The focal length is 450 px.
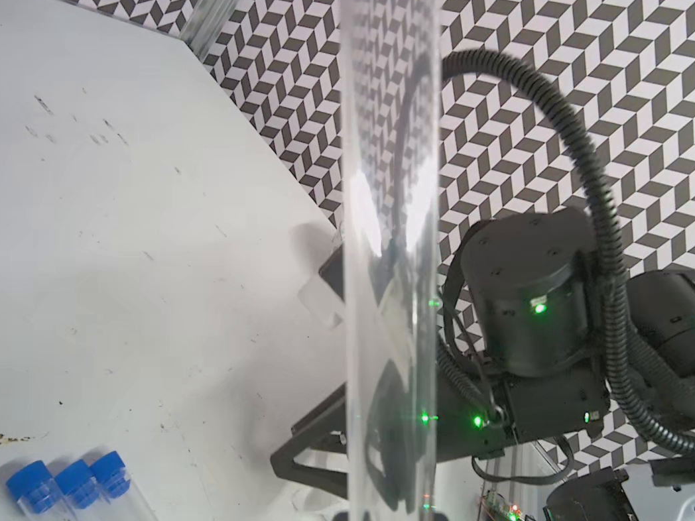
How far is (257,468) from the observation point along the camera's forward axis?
0.310 metres

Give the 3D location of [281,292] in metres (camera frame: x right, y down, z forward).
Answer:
(-0.065, 0.033, 0.457)

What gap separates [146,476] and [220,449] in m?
0.053

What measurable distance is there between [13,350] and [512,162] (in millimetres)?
562

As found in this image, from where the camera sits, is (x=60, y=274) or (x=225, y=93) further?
(x=225, y=93)

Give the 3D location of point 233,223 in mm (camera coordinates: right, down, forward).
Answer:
(-117, -35, 473)

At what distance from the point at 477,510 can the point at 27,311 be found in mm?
430

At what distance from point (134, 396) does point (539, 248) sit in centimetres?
25.2

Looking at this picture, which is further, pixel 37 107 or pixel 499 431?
pixel 37 107

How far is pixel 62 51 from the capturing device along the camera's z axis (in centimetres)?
45.0

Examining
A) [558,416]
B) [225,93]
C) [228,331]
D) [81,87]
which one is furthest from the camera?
[225,93]

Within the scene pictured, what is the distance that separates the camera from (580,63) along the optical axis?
545 millimetres

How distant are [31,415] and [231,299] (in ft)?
0.583

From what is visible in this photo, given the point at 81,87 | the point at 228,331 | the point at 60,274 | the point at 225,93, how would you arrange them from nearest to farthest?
the point at 60,274 → the point at 228,331 → the point at 81,87 → the point at 225,93

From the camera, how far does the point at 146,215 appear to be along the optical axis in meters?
0.391

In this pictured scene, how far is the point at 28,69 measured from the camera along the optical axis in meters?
0.404

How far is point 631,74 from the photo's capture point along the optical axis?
0.528 metres

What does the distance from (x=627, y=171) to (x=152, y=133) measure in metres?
0.559

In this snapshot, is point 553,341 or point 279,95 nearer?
point 553,341

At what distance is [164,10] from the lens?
0.633m

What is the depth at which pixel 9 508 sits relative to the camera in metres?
0.209

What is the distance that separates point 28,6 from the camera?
456 mm

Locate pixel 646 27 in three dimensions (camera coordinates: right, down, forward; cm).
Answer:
(35.2, -25.6, 51.4)
